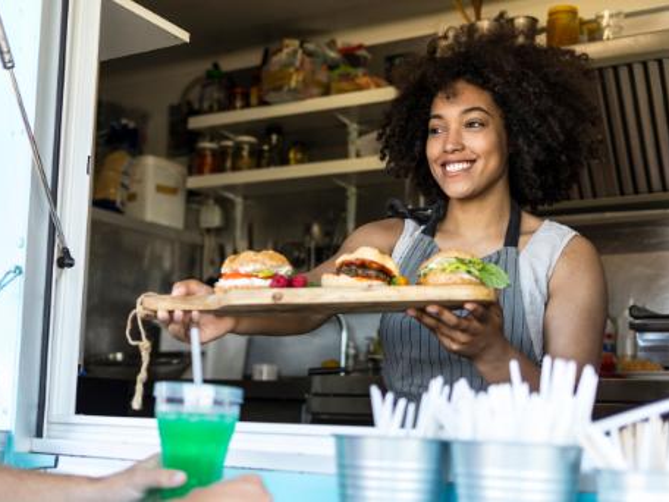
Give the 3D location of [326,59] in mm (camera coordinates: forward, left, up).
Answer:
(4500, 42, 962)

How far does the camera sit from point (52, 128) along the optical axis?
1880 mm

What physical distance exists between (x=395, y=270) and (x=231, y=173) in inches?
116

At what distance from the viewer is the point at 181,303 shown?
1.64 metres

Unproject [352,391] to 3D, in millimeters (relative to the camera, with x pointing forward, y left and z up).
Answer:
(3097, -62, -484)

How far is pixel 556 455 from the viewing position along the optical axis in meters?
0.90

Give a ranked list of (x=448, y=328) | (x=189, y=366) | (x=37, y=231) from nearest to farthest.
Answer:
1. (x=448, y=328)
2. (x=37, y=231)
3. (x=189, y=366)

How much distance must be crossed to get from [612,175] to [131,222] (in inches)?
92.2

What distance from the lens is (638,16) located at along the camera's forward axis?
4.08 metres

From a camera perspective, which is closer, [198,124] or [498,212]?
[498,212]

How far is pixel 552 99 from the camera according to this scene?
2.19 metres

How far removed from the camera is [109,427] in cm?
173

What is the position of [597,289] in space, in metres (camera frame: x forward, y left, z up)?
(1.86, -0.53, -0.08)

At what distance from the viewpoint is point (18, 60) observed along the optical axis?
1.87 meters

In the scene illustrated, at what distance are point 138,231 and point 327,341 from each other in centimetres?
116

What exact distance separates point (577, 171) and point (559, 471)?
1.50m

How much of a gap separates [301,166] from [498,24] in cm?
219

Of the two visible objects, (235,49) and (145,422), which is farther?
(235,49)

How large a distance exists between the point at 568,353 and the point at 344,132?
324 cm

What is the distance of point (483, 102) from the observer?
2.09 metres

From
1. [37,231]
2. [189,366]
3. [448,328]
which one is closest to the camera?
[448,328]

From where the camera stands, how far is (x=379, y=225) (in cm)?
223
